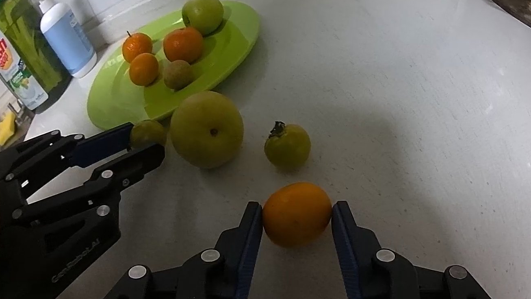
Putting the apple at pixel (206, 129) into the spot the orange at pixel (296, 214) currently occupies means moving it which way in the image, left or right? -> right
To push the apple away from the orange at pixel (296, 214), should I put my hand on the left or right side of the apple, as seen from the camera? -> right
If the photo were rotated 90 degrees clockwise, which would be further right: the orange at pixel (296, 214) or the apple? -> the apple
